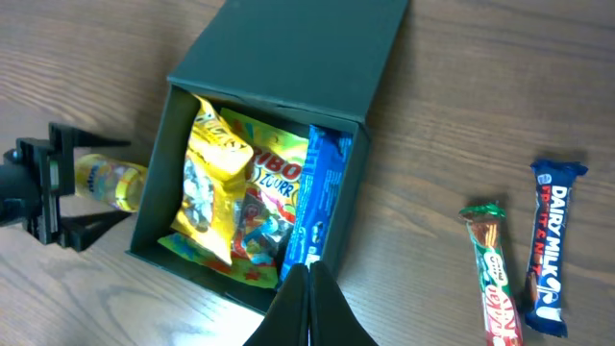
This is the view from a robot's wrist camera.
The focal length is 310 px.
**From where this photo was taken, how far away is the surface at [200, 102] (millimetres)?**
343 mm

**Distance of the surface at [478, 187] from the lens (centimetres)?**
29.2 cm

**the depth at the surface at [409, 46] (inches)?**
12.5 in

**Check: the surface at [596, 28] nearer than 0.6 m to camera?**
Yes

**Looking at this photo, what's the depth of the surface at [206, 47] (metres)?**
0.319 m

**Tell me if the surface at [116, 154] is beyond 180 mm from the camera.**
Yes

